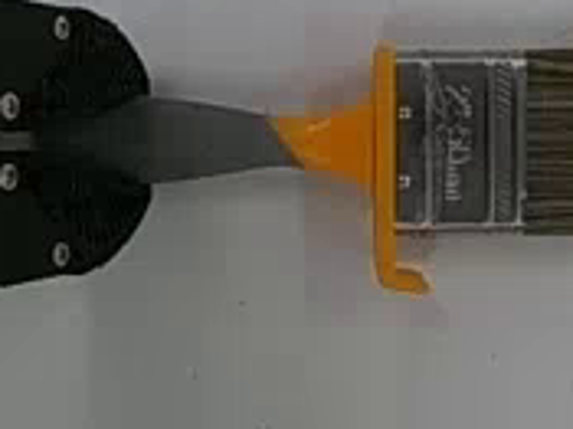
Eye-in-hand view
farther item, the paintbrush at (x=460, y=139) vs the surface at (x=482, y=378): the surface at (x=482, y=378)
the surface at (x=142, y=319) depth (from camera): 8.4 in
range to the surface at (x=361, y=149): 7.2 in
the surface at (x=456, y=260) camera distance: 8.1 in
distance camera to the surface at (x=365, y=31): 7.7 in
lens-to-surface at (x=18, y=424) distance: 8.6 in
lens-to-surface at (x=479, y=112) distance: 7.1 in
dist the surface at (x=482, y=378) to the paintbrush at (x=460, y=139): 3.0 in
